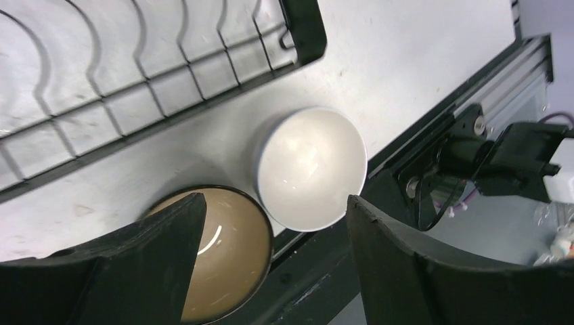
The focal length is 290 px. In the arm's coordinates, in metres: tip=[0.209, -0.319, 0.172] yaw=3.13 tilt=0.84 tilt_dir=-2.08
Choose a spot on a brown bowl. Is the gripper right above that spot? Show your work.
Brown bowl: at (233, 254)
Going straight down, the gripper lands at: (206, 158)
Gap right in the picture ≈ 0.016 m
Gap up in the picture ≈ -0.092 m
Picture right, in the arm's axes = (cos(yaw), sin(yaw)) = (cos(3.13), sin(3.13)) = (-1.000, 0.012)
Picture up, in the arm's axes = (-sin(yaw), cos(yaw)) = (-0.012, -1.000)
Move = gap right × picture right + gap up × picture up = 0.016 × (-1.000, 0.012) + (-0.092) × (-0.012, -1.000) = (-0.015, 0.092) m
New position = tip + move = (0.209, -0.319) + (-0.015, 0.092) = (0.194, -0.227) m
Length of the move = √((-0.015)² + 0.092²) = 0.093 m
Lined up (within 0.02 m)? 0.093 ≥ 0.02, so no
